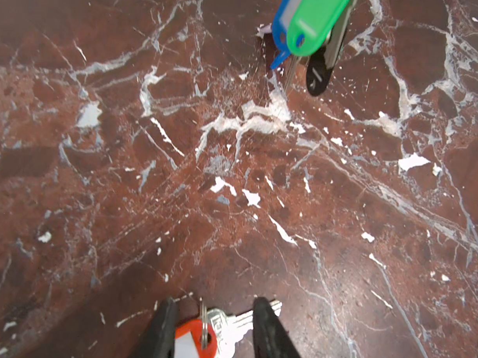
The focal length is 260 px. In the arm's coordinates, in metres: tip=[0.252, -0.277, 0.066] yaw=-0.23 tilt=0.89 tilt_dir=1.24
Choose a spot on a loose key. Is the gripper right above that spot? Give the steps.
Loose key: at (226, 330)
Spot straight below the gripper: (198, 306)
Offset right in the image ≈ 0.016 m
Offset up in the image ≈ -0.012 m
Image right, in the arm's axes = (cos(yaw), sin(yaw)) = (cos(-0.23), sin(-0.23)) = (0.974, -0.228)
Image up, in the arm's axes = (-sin(yaw), cos(yaw)) = (0.228, 0.974)
Move = offset right × image right + offset up × image up = 0.016 × (0.974, -0.228) + (-0.012) × (0.228, 0.974) = (0.013, -0.015) m
Goal = tip + move = (0.252, -0.277) + (0.013, -0.015) = (0.265, -0.292) m
Distance to move = √(0.013² + (-0.015)²) = 0.01985 m
Lined up (within 0.02 m)? 0.01985 < 0.02, so yes
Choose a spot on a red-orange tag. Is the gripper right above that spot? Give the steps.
Red-orange tag: at (189, 351)
Spot straight below the gripper: (198, 306)
Offset right in the image ≈ -0.005 m
Offset up in the image ≈ -0.020 m
Image right, in the arm's axes = (cos(yaw), sin(yaw)) = (cos(-0.23), sin(-0.23)) = (0.974, -0.228)
Image up, in the arm's axes = (-sin(yaw), cos(yaw)) = (0.228, 0.974)
Move = offset right × image right + offset up × image up = -0.005 × (0.974, -0.228) + (-0.020) × (0.228, 0.974) = (-0.009, -0.018) m
Goal = tip + move = (0.252, -0.277) + (-0.009, -0.018) = (0.243, -0.295) m
Distance to move = √((-0.009)² + (-0.018)²) = 0.02012 m
Lined up (within 0.02 m)? 0.02012 ≥ 0.02, so no
